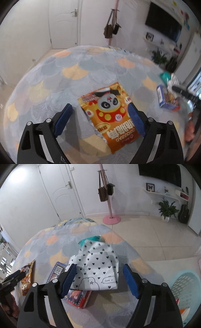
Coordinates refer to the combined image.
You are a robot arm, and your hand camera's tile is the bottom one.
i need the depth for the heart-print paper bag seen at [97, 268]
106mm
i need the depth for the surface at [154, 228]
1124mm
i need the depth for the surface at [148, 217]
1355mm
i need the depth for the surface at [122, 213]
1546mm
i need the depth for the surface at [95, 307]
93mm
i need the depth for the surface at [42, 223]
1459mm
